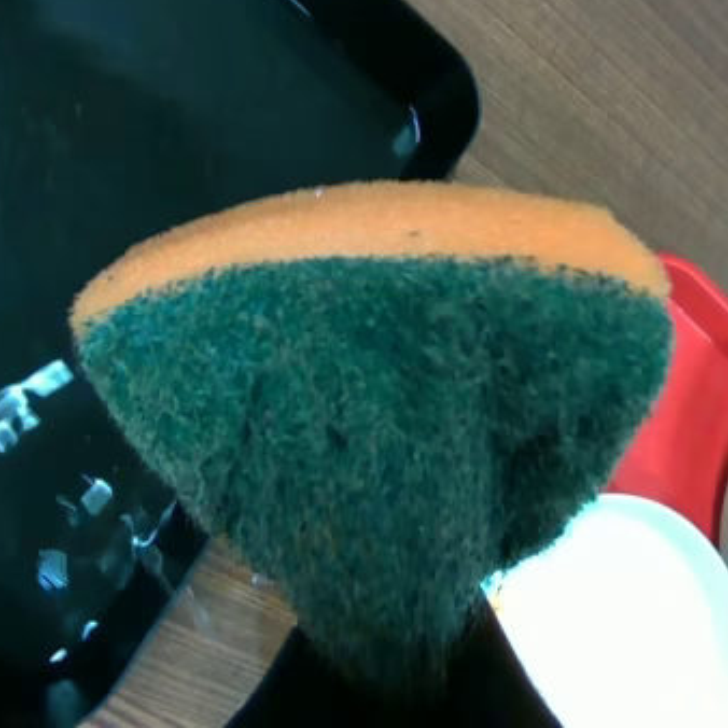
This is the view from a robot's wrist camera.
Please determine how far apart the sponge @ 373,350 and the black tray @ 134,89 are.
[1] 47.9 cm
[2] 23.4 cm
[2] 23.4 cm
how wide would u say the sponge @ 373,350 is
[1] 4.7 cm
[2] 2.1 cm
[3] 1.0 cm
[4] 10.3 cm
[1] 4.7 cm
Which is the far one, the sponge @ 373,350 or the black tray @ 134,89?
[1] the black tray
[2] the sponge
[1] the black tray
